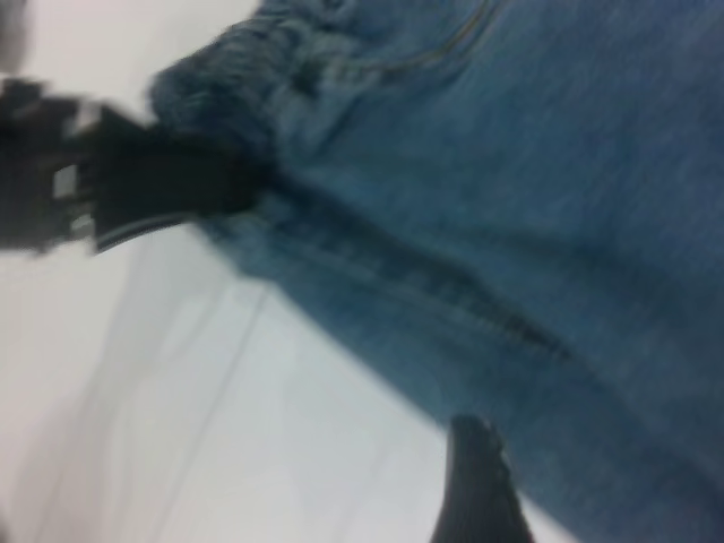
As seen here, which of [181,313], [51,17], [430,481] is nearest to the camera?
[430,481]

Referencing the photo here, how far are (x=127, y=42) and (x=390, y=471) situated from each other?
1.225 feet

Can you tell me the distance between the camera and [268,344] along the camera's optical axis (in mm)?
365

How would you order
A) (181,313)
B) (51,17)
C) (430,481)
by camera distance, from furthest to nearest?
(51,17), (181,313), (430,481)

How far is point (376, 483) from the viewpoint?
306mm

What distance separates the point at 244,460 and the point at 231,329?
72 millimetres

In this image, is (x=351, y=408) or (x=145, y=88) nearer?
(x=351, y=408)

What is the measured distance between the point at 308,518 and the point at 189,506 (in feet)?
0.304

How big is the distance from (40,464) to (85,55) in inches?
12.34

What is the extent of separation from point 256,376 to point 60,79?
1.149 feet

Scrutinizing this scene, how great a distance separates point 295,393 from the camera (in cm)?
34.6

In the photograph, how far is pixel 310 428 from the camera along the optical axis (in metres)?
0.337

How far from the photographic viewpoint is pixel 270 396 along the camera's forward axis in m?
0.358

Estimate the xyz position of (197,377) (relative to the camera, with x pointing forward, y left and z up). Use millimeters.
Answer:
(401, 92, -58)

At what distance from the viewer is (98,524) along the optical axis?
1.456ft

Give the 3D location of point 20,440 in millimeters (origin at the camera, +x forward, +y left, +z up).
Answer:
(529, 255, -124)

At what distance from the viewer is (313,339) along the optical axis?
34.3 cm

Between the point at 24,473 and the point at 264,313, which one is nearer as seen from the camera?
the point at 264,313

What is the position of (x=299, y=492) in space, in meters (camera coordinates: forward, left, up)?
(0.335, 0.027, -0.105)

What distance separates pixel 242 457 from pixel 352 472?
76 mm

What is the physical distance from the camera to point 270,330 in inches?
14.40

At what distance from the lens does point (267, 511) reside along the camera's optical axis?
347 millimetres
